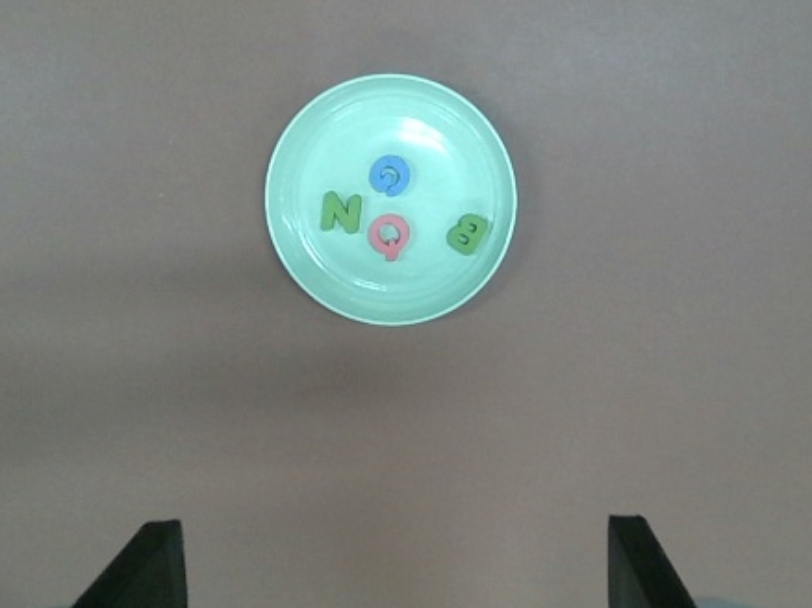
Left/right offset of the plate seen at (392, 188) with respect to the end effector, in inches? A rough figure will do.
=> left by 1 in
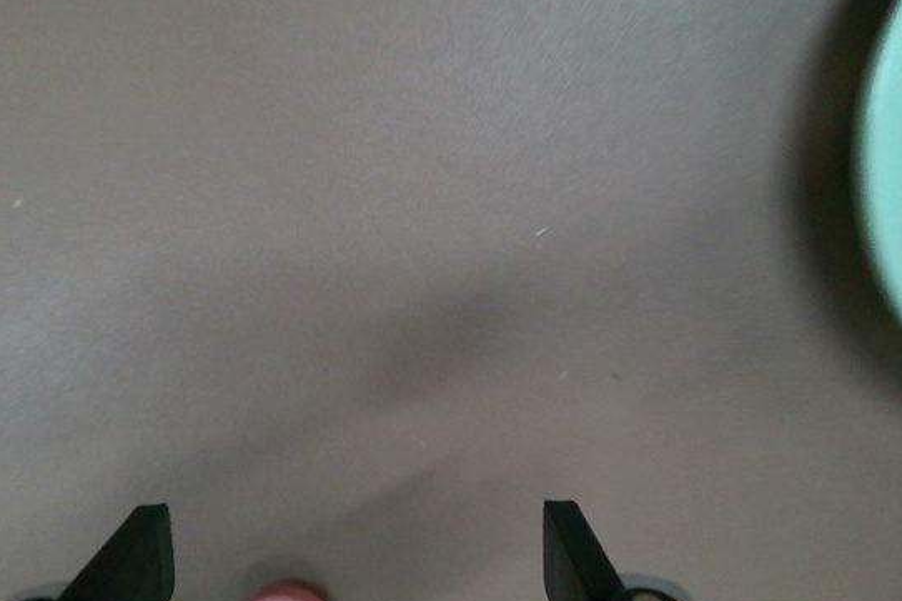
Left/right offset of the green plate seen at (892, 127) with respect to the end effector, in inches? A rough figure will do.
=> right by 6 in
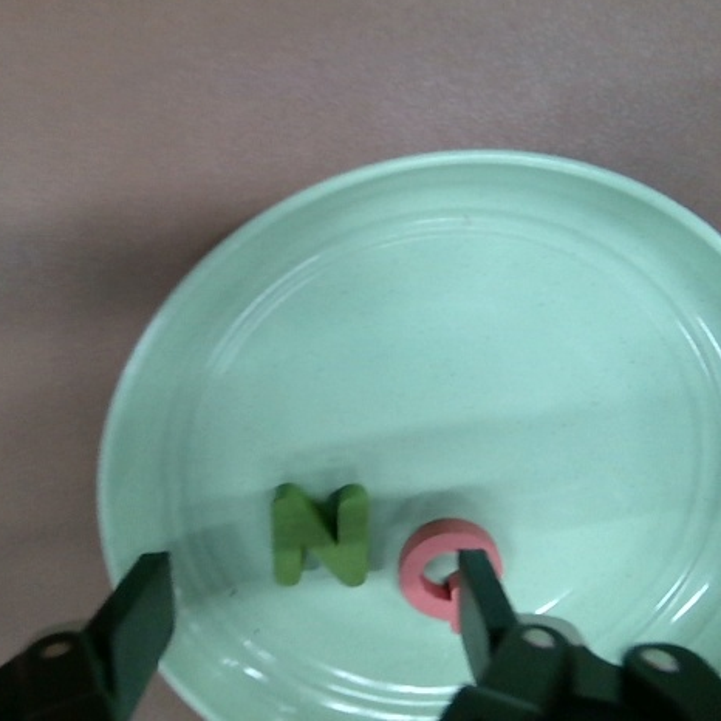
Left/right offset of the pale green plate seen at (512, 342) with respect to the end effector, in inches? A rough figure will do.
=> right by 2 in
